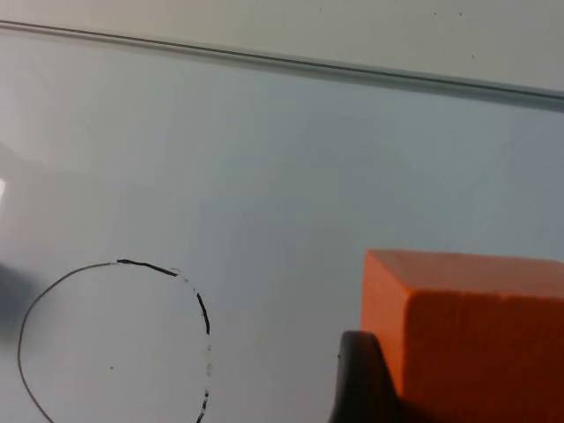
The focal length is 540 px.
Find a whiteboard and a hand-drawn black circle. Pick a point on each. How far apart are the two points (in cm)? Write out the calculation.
Whiteboard: at (291, 168), depth ~ 40.3 cm
Hand-drawn black circle: at (115, 338), depth ~ 37.6 cm
Gap across the image ~ 17.3 cm
Depth gap = 40.3 - 37.6 = 2.7 cm
Total distance = sqrt(gap across the image**2 + depth gap**2) = sqrt(17.3**2 + 2.7**2) = 17.5 cm
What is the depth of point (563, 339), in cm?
9.2
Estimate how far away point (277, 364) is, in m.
0.36
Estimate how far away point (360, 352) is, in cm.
10.4
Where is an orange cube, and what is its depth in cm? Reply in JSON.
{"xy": [476, 335], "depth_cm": 9.2}
